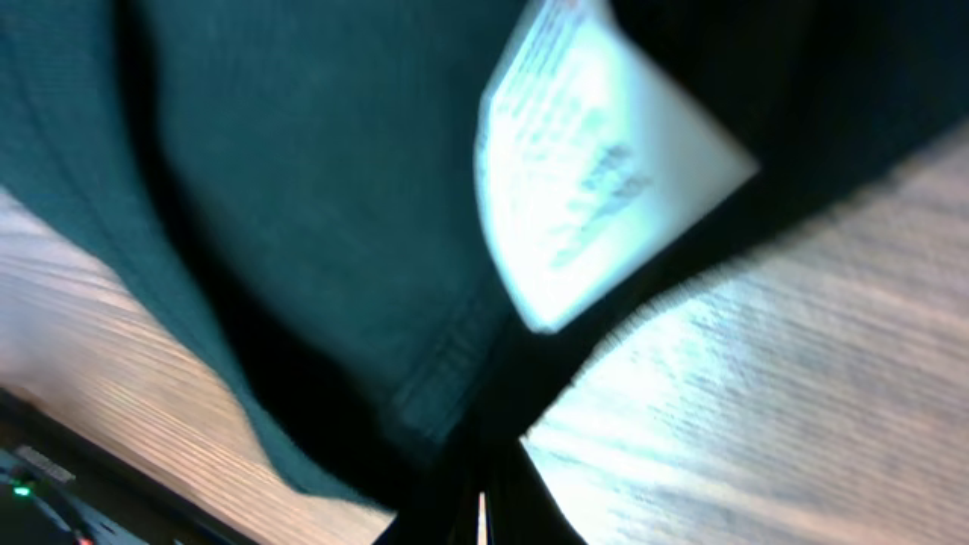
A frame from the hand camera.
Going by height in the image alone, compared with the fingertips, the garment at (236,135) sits higher.
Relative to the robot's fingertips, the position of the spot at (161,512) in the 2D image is lower.
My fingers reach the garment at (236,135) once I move 0.07 m to the left, 0.05 m up and 0.07 m forward.
